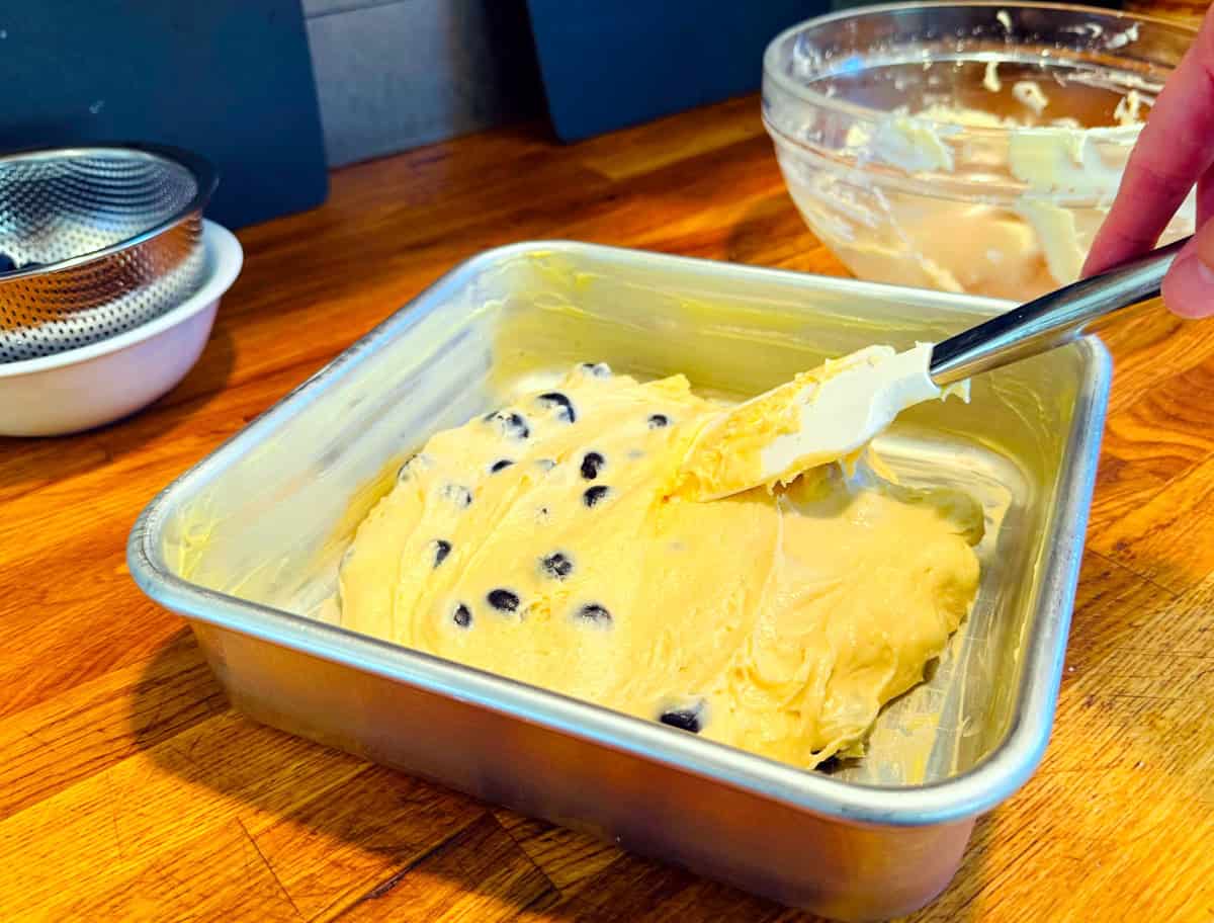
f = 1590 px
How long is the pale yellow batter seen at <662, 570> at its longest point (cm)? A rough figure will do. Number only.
18
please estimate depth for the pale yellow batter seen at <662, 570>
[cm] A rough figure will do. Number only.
48
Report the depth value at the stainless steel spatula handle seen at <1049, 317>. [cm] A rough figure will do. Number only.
45
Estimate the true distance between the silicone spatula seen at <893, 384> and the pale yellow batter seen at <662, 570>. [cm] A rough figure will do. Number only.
9
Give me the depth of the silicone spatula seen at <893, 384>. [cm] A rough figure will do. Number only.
48
